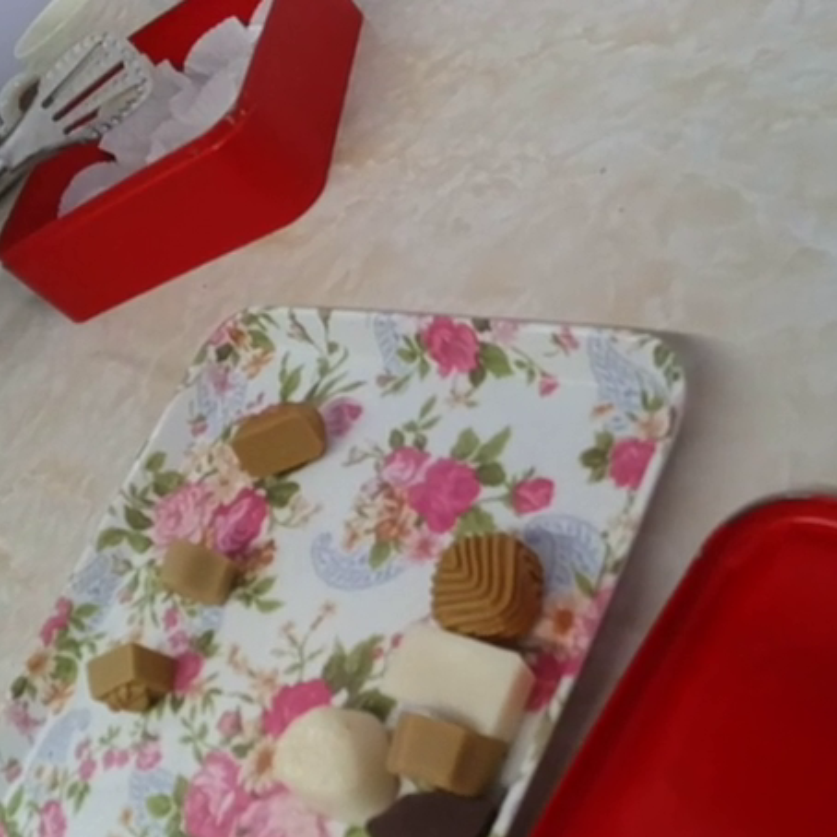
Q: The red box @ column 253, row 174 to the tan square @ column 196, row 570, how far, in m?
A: About 0.192 m.
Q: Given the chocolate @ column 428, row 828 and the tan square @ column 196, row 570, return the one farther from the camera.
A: The tan square.
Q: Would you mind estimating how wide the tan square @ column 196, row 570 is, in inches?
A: About 0.9 in.
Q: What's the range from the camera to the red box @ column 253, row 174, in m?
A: About 0.404 m.
